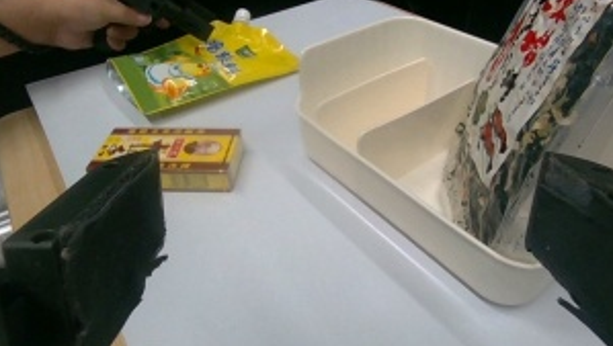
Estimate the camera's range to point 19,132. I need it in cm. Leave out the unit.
47.7
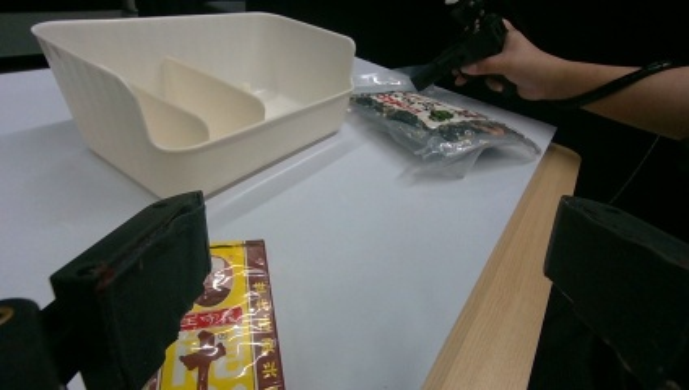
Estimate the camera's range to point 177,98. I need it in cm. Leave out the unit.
32.3
